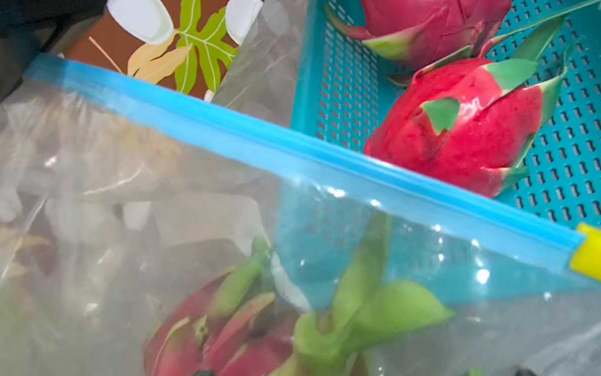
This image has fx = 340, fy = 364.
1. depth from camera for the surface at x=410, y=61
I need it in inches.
Around 11.0in
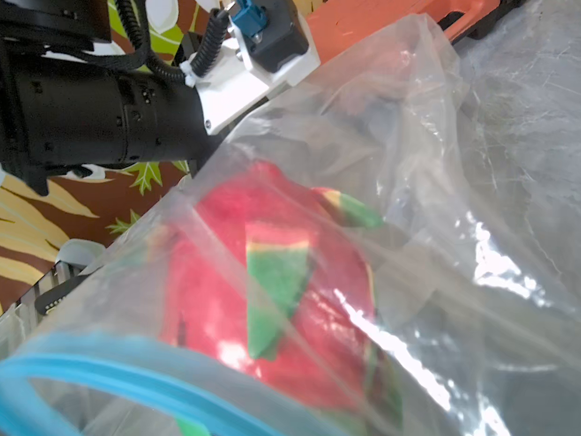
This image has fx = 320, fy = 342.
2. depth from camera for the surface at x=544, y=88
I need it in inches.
Around 11.8in
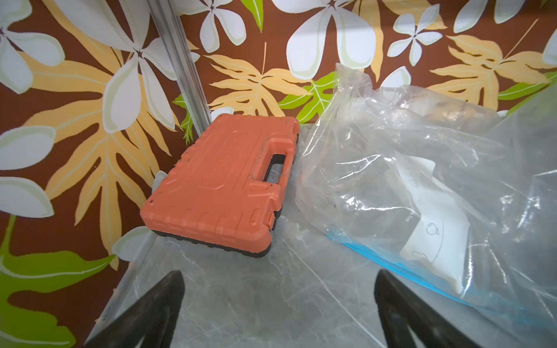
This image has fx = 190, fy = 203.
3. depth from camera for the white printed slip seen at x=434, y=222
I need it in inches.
Around 6.7in
